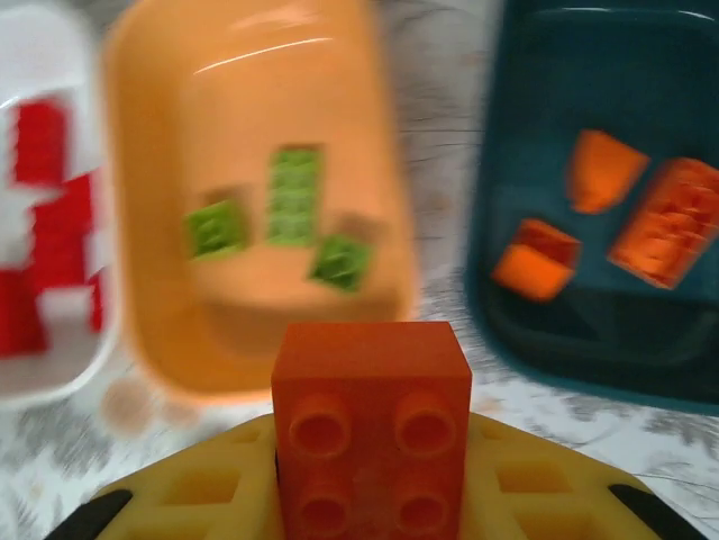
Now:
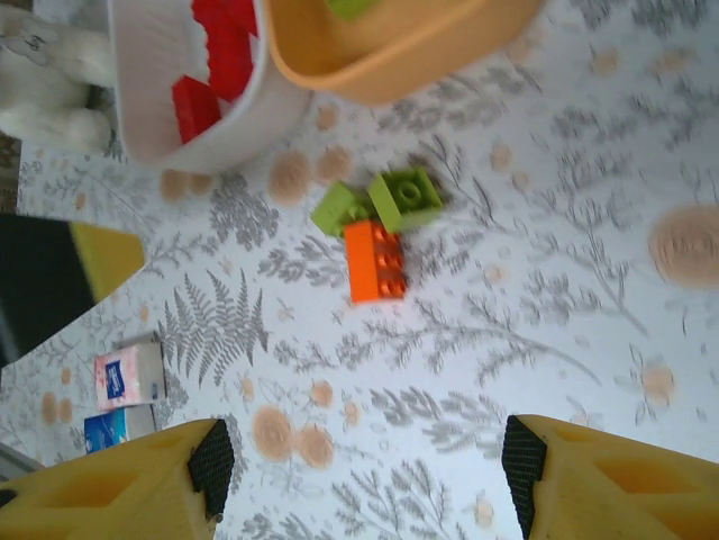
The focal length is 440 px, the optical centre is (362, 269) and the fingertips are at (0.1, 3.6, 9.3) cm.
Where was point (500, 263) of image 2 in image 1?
out of view
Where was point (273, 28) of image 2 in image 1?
[135, 320]
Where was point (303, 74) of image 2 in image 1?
[168, 378]
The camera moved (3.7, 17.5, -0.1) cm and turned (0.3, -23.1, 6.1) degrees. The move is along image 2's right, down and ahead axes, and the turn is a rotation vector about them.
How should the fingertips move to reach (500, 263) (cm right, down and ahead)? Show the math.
Match in image 1: out of view, so can't triangulate
Depth ≈ 24.9 cm
Right of the camera = (x - centre x) * depth / focal length = (500 - 362) * 24.9 / 440 = 7.8 cm
Down from the camera = (y - centre y) * depth / focal length = (263 - 269) * 24.9 / 440 = -0.3 cm
From the fingertips = (right, down, depth) - fingertips = (7.8, -0.3, 24.9) - (0.1, 3.6, 9.3) = (7.7, -3.9, 15.6) cm
Between the fingers? no
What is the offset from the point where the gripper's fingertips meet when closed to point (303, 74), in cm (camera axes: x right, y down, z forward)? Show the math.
Match in image 1: (168, 378)
Lens distortion: small
With the camera's turn undone = (168, 378) rotated by (-0.3, 23.1, -6.1) degrees = (368, 381)
Parallax in y = 381 - 74 = 307 px
Pixels from centre = 381 - 269 = 112 px
Depth = (focal length * move down - pixels from centre * move ahead) / parallax = (440 * 17.5 - 112 * (-0.1)) / 307 = (7700 - (-11.2)) / 307 = 7711.2 / 307 = 25.1 cm
Right of the camera = (x - centre x) * depth / focal length = (303 - 362) * 25.1 / 440 = -3.4 cm
Down from the camera = (y - centre y) * depth / focal length = (74 - 269) * 25.1 / 440 = -11.1 cm
From the fingertips = (right, down, depth) - fingertips = (-3.4, -11.1, 25.1) - (0.1, 3.6, 9.3) = (-3.5, -14.7, 15.8) cm
Between the fingers? no
